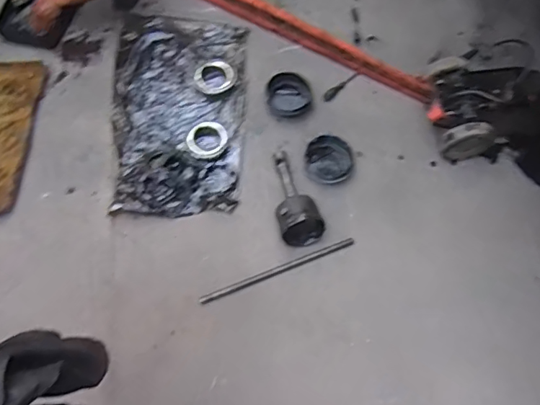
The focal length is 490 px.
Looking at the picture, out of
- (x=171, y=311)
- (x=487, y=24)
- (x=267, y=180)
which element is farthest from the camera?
(x=487, y=24)

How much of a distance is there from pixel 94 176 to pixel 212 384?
2.441 feet

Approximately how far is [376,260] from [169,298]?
634 mm

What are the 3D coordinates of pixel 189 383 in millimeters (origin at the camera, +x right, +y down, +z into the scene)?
(-220, 495, 1355)

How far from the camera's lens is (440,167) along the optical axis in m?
1.632

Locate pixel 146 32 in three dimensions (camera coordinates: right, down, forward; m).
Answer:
(-0.449, -0.622, 1.814)

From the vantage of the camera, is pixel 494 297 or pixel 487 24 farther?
pixel 487 24

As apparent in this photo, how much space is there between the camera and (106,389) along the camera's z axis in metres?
1.331

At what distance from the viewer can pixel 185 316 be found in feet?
4.656

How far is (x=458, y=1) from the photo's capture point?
1.907 m

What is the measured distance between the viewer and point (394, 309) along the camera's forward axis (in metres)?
1.472

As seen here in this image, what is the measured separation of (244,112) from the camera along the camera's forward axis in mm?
1691

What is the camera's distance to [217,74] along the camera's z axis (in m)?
1.754

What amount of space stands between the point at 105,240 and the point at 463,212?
1146 mm

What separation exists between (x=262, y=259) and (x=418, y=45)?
100.7cm

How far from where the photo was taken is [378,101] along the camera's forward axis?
1.700m

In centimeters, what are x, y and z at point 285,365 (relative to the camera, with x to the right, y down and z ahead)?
(4.3, 45.4, 136.9)

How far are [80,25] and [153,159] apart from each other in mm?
671

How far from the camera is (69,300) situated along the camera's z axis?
1.443m

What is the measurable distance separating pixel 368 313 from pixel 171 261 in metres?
0.610

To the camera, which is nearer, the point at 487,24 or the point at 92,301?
the point at 92,301

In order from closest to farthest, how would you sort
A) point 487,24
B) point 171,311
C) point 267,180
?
point 171,311 < point 267,180 < point 487,24
